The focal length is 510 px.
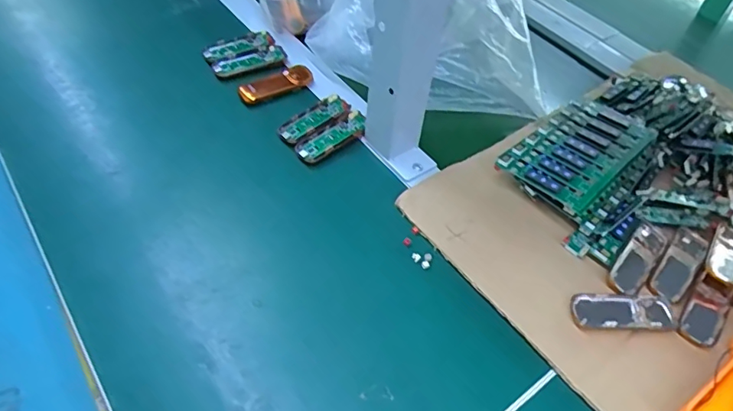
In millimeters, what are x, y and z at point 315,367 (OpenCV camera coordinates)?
(-37, 118, 371)

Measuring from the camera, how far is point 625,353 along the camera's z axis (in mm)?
384

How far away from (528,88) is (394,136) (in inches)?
7.86

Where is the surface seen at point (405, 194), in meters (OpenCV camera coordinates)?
(0.036, -0.010, 0.470)

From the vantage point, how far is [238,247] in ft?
1.402

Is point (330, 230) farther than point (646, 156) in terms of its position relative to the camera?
No

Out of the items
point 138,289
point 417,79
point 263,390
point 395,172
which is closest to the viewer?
point 263,390

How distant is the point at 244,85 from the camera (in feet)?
1.757

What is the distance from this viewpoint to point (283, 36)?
618 mm

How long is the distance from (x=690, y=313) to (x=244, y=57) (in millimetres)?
498

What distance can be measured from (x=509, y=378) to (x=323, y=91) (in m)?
0.352

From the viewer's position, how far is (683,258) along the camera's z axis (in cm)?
44.1

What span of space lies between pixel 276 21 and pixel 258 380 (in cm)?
42.9

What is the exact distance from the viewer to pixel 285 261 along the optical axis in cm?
42.0

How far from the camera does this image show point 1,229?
1.105 meters

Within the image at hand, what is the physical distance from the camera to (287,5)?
596mm

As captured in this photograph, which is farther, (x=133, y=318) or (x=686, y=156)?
(x=686, y=156)

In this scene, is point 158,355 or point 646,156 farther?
point 646,156

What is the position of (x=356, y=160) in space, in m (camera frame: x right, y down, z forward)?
(-0.010, -0.044, 0.496)

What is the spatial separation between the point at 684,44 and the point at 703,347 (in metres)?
0.697

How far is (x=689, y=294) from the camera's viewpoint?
1.372 ft

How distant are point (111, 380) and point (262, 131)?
10.35 inches

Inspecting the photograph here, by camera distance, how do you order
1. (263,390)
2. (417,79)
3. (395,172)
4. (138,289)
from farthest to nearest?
1. (395,172)
2. (417,79)
3. (138,289)
4. (263,390)
